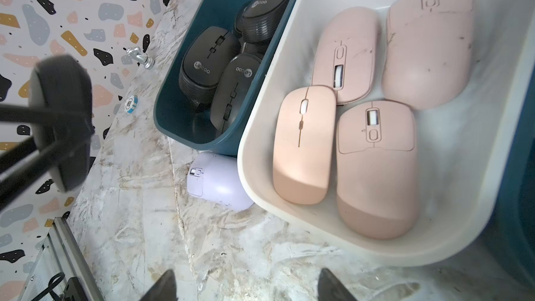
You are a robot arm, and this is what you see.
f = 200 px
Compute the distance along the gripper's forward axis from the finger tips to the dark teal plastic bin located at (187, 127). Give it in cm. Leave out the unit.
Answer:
24.7
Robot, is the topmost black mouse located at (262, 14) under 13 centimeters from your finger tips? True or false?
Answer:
false
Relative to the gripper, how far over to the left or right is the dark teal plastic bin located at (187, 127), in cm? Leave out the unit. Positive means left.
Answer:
+9.8
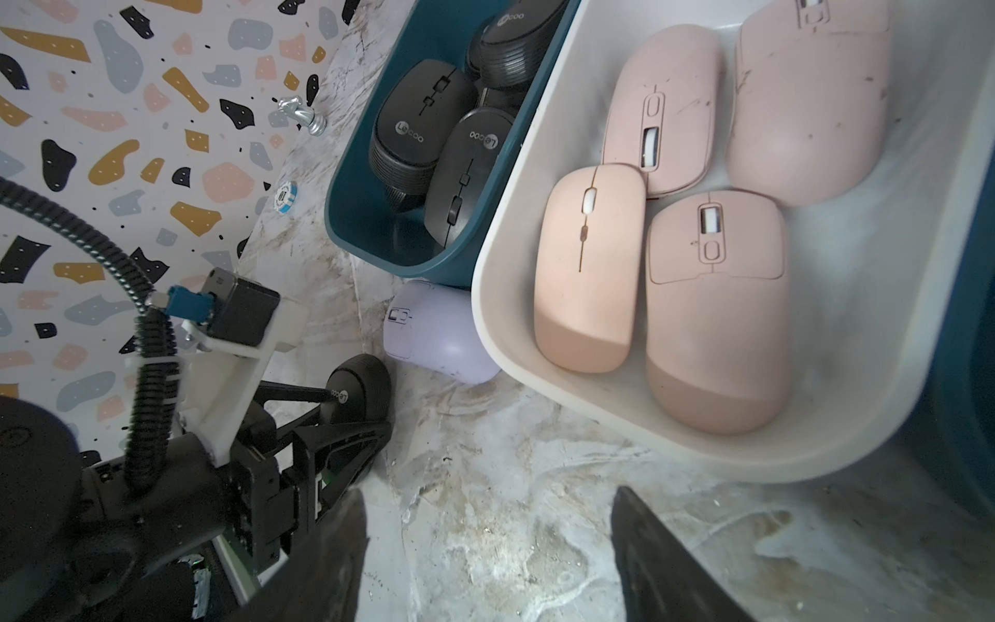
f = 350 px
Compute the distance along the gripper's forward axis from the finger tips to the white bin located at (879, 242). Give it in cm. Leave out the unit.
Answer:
8.0
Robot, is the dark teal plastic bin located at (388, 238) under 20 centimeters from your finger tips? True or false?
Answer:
false
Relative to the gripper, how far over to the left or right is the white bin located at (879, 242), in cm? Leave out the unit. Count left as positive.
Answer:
-16.2
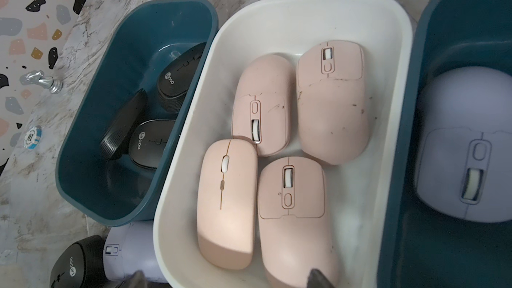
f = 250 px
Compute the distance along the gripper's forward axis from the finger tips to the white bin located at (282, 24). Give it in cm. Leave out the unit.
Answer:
20.2
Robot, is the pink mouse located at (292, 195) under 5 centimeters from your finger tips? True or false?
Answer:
false
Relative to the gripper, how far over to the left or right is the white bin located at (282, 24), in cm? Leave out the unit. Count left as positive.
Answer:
-5.2
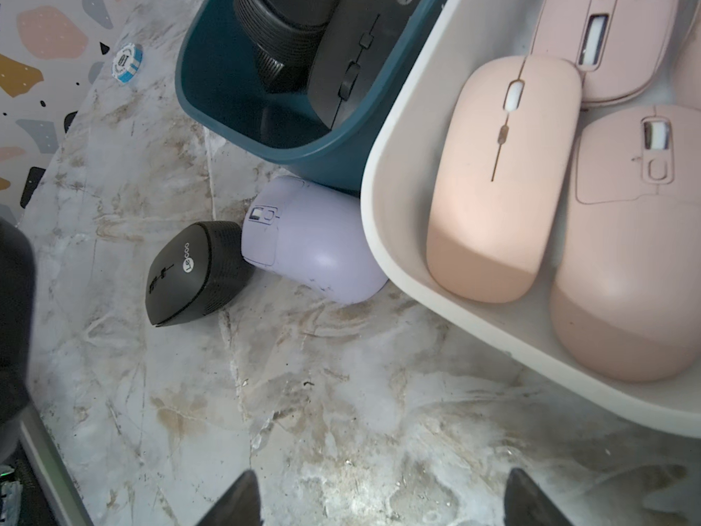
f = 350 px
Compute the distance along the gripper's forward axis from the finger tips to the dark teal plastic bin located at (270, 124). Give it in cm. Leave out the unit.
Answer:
22.8
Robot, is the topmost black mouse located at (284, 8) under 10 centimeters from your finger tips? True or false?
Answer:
false
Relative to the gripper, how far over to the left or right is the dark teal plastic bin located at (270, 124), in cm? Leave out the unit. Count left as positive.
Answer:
+8.7
